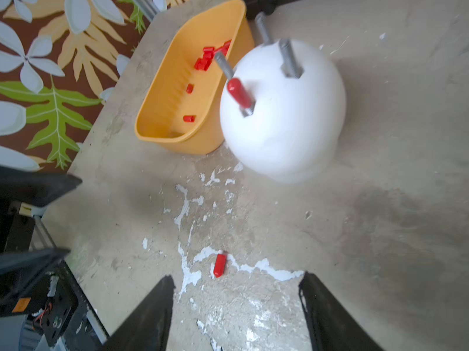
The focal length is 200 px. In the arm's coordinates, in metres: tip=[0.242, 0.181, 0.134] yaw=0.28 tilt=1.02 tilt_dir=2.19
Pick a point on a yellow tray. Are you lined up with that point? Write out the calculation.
Yellow tray: at (161, 127)
Going straight down, the gripper lands at: (299, 284)
Error right in the image: about -0.211 m
Error up in the image: about 0.237 m
Image right, in the arm's axes = (cos(yaw), sin(yaw)) = (cos(0.28), sin(0.28)) = (0.961, 0.276)
Image up, in the arm's axes = (-sin(yaw), cos(yaw)) = (-0.276, 0.961)
Move = error right * image right + error up * image up = -0.211 * (0.961, 0.276) + 0.237 * (-0.276, 0.961) = (-0.268, 0.170) m
Target = tip + move = (0.242, 0.181) + (-0.268, 0.170) = (-0.026, 0.351) m
Length of the move = sqrt((-0.268)^2 + 0.170^2) = 0.317 m
Lined up (within 0.02 m)? 0.317 >= 0.02, so no
